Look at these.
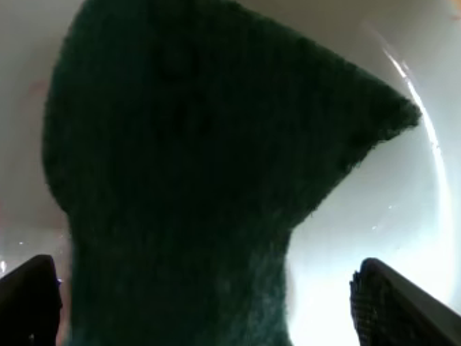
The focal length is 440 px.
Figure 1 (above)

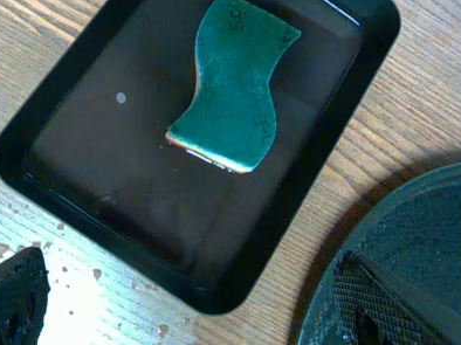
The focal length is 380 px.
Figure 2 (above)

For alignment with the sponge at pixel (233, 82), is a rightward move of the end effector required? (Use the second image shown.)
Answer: Yep
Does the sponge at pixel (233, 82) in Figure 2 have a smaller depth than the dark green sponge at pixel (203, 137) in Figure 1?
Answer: Nope
